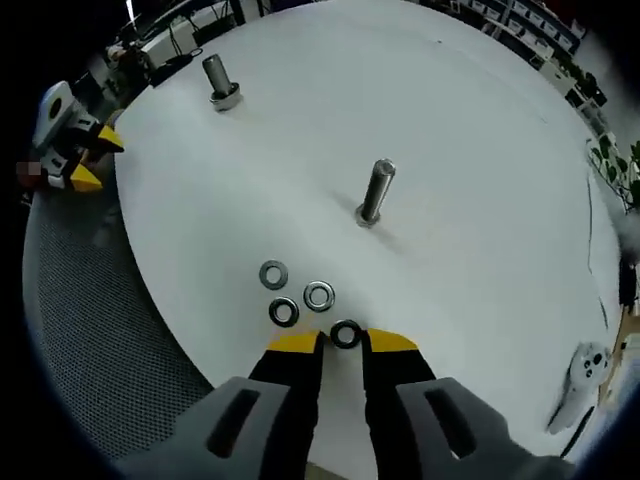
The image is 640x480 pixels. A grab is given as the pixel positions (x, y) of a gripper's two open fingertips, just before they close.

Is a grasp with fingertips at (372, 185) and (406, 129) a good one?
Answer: No

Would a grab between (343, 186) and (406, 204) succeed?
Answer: Yes

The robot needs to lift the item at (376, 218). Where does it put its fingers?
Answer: [[346, 191], [403, 204]]

